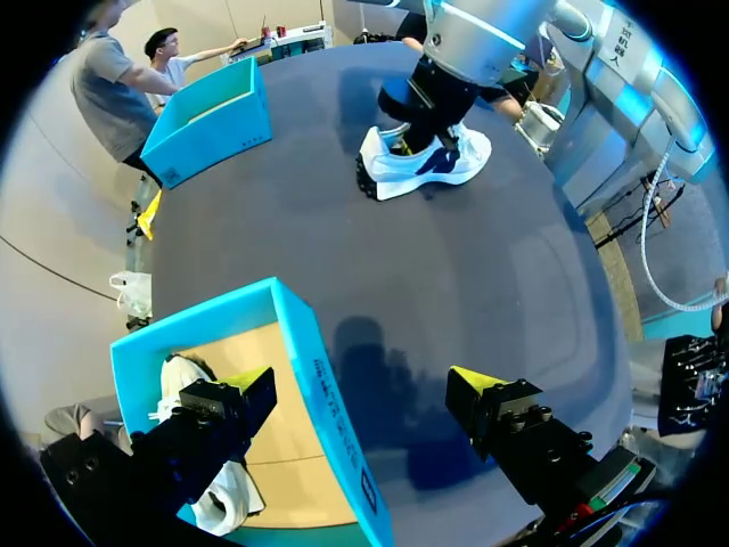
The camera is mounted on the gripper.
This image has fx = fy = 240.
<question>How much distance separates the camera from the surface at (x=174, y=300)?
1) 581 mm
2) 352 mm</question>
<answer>2</answer>
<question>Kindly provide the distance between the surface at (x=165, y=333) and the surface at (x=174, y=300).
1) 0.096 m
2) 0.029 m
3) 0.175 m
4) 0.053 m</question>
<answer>3</answer>
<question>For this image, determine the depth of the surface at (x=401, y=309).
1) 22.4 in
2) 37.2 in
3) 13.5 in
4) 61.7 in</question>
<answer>3</answer>
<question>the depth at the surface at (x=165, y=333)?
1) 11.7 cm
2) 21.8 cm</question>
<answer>2</answer>
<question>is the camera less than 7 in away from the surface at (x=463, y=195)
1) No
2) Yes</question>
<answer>1</answer>
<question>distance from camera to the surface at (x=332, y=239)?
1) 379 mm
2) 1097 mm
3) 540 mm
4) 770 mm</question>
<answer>1</answer>
